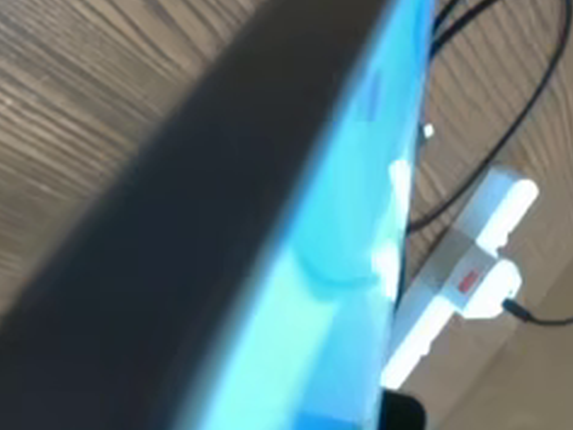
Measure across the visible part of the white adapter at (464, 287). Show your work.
True size ≈ 6.6 cm
Opposite edges: (425, 261), (499, 312)
Size in pixels = √((499 - 425)² + (312 - 261)²) = 90 px
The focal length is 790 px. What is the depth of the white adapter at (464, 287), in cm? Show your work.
Distance from the camera = focal length × true size / size in pixels = 790 × 6.6 / 90 = 57.9 cm
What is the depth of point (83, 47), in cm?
26.6
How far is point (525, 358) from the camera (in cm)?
95.2
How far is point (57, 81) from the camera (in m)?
0.27
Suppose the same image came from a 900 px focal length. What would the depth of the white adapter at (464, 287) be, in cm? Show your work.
Distance from the camera = focal length × true size / size in pixels = 900 × 6.6 / 90 = 66.0 cm
